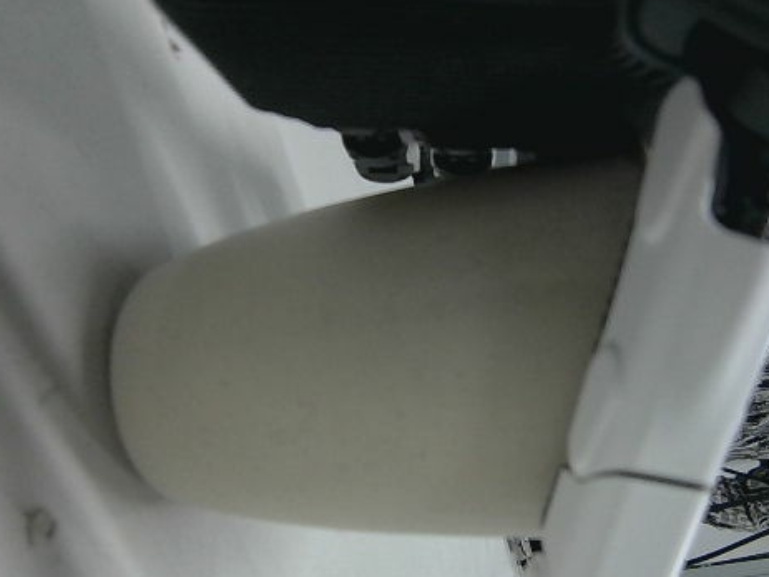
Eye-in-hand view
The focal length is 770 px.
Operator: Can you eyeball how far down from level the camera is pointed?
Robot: 13°
